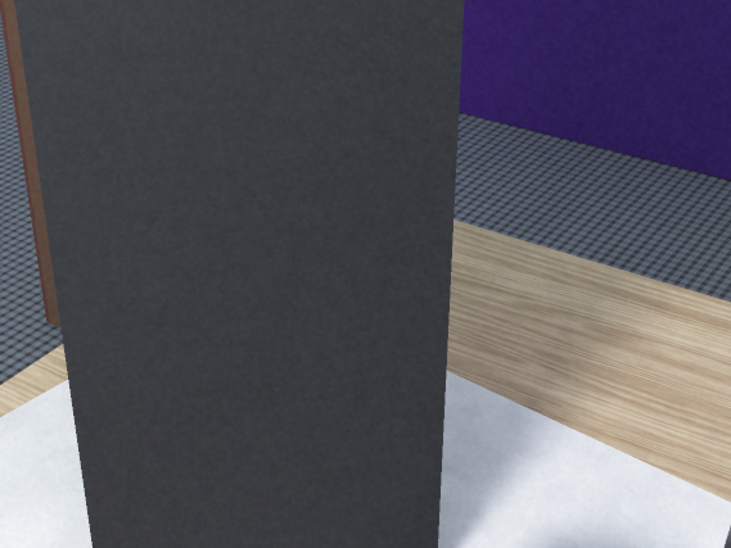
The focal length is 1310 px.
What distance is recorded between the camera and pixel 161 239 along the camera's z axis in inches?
22.82

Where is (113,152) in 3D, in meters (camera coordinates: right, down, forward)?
(-0.107, -0.052, 0.553)

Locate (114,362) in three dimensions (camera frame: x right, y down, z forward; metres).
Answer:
(-0.117, 0.041, 0.606)

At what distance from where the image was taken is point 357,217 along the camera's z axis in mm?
598

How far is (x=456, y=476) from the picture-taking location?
807mm

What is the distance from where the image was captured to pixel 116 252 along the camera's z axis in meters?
0.577

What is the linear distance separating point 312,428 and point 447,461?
0.616ft

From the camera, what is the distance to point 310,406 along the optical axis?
2.120 feet

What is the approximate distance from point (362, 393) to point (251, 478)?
7.3cm

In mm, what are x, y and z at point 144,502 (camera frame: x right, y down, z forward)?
(-111, 115, 652)

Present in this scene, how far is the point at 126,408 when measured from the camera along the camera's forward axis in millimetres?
621

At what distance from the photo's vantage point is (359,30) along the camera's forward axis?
552 mm

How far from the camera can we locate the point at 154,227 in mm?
576

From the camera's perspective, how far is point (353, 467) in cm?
67.3
